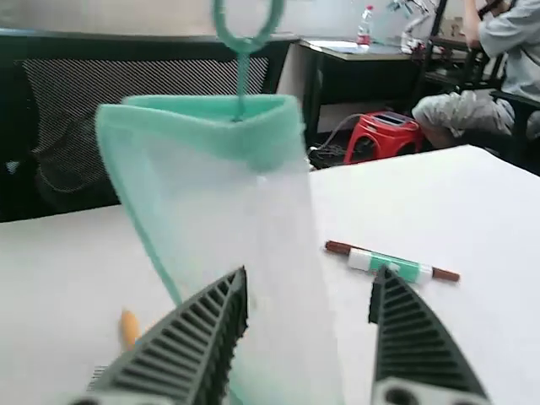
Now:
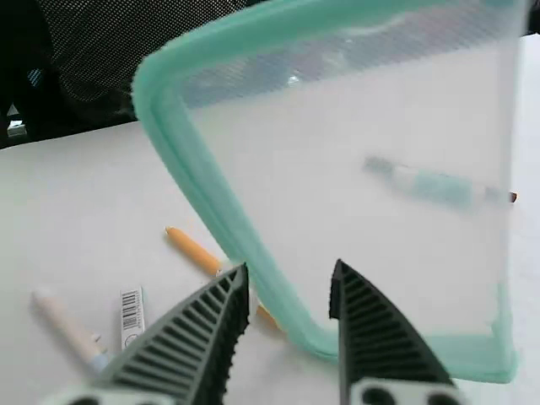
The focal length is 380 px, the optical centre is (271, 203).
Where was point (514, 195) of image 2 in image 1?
[457, 275]
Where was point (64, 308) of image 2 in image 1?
[16, 387]
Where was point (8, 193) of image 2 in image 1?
out of view
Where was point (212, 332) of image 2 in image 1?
on the gripper
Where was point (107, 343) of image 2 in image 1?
out of view
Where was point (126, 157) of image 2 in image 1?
[96, 239]
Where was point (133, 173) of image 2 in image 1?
[102, 254]
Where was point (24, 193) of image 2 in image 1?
out of view
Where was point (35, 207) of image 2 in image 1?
out of view
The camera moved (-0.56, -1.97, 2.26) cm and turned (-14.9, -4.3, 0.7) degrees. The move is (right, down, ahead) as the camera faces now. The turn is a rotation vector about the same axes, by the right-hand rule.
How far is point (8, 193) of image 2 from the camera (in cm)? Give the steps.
In image 1: out of view, so can't triangulate
Depth by eye ≈ 37.3 cm
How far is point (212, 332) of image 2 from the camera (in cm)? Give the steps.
In image 1: it moves with the camera, so can't triangulate
Depth by eye ≈ 9.8 cm
